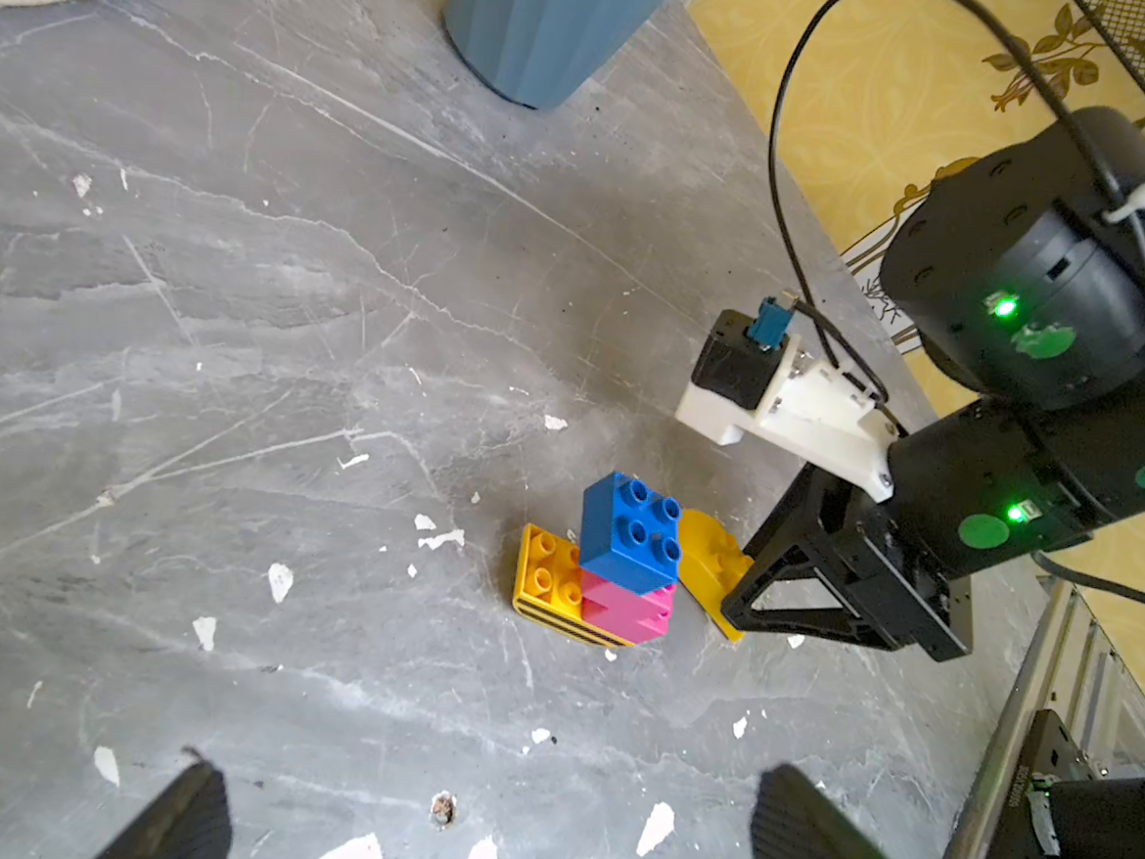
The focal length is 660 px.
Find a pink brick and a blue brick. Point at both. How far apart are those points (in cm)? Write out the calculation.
Pink brick: pixel (622, 612), depth ~ 26.8 cm
Blue brick: pixel (628, 519), depth ~ 23.5 cm
Offset in the image plane ~ 4.0 cm
Depth offset = 26.8 - 23.5 = 3.3 cm
Total distance = sqrt(offset in the image plane**2 + depth offset**2) = sqrt(4.0**2 + 3.3**2) = 5.2 cm
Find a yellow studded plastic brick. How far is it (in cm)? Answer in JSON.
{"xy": [550, 556], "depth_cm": 28.5}
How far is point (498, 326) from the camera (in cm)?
35.4
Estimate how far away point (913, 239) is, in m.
0.220
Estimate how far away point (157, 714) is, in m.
0.201
